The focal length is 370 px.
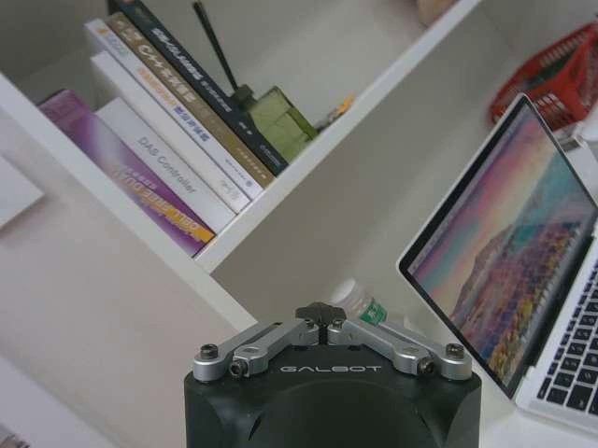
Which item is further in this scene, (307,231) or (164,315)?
(307,231)

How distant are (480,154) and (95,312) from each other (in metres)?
0.526

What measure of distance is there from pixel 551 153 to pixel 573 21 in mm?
592

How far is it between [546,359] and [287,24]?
0.661 metres

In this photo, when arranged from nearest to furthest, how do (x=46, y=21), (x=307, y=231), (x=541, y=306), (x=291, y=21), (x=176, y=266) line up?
(x=176, y=266) → (x=541, y=306) → (x=46, y=21) → (x=307, y=231) → (x=291, y=21)

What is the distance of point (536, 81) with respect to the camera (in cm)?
86.6

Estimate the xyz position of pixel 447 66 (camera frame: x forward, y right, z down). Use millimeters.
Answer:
(830, 336, -371)

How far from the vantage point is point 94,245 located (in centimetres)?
50.8

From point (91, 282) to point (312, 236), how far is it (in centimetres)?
34.2

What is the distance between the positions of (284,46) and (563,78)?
0.536 metres

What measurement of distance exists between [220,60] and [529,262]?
0.470 meters

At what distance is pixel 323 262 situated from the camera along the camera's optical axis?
2.093ft

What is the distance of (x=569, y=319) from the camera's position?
0.412 metres

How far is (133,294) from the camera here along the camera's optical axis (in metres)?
0.518

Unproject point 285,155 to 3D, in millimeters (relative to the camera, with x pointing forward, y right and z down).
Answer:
(502, -20, -101)

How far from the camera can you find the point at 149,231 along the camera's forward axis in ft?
1.011

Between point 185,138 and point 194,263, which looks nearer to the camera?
point 194,263

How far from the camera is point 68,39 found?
49.8cm

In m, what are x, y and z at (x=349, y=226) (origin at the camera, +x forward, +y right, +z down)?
(0.669, 0.091, -0.005)

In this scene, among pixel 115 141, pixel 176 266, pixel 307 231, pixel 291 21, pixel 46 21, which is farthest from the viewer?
pixel 291 21

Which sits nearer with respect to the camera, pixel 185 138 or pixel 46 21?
pixel 185 138

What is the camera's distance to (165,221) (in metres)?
0.372

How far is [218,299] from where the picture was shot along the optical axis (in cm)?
32.2
